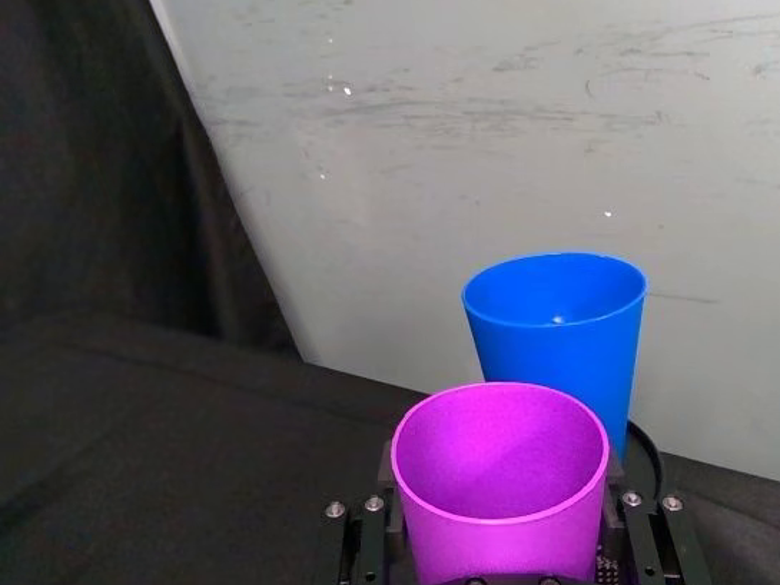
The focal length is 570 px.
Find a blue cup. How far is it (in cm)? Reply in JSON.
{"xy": [554, 332], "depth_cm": 18.0}
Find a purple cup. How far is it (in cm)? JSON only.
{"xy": [500, 499], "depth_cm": 16.2}
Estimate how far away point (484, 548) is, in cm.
11.2
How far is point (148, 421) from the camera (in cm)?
46.6
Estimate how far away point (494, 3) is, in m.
0.544
